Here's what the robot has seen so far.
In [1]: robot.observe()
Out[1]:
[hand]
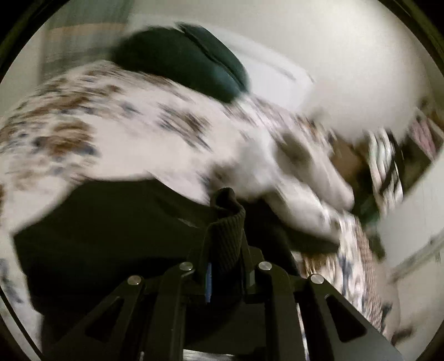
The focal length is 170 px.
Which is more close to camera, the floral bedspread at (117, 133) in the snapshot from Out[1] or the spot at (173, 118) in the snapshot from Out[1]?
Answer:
floral bedspread at (117, 133) in the snapshot from Out[1]
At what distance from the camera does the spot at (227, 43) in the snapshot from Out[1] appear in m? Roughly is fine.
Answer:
0.98
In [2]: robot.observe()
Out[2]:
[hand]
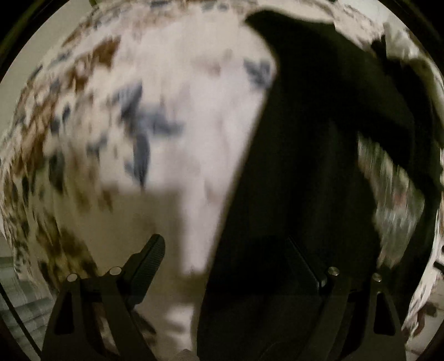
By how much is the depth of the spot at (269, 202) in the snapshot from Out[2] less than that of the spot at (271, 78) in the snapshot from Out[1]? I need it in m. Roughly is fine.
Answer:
1.07
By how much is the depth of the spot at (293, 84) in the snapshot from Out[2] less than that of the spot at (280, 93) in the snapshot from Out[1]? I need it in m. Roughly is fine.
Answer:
1.15
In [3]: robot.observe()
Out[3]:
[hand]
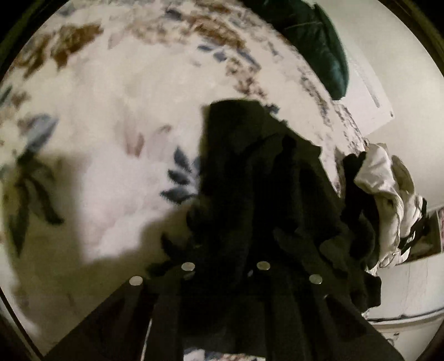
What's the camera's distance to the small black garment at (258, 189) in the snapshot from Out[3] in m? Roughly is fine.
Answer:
0.15
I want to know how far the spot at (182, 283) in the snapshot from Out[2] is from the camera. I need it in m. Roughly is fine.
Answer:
0.12
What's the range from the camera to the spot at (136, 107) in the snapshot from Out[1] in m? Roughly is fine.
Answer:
0.46
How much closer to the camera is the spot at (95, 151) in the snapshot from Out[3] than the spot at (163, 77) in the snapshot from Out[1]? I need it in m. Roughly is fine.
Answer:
0.62
